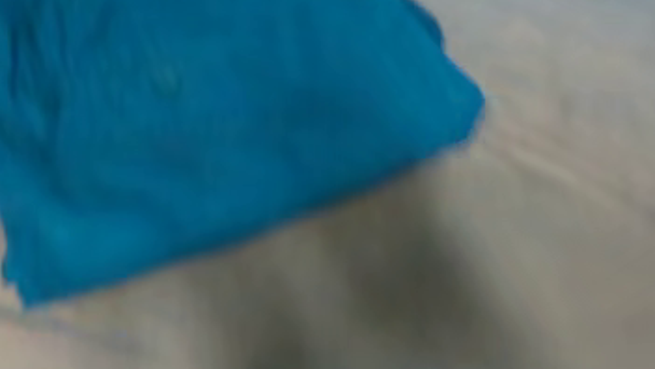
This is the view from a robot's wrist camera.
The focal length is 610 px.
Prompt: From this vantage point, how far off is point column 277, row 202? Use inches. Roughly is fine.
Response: roughly 12in

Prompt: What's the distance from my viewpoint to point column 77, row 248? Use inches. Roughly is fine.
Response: roughly 11in

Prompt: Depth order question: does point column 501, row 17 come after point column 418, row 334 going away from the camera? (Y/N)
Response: Y

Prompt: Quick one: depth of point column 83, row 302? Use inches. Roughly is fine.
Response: roughly 12in

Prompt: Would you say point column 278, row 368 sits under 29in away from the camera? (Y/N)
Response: Y

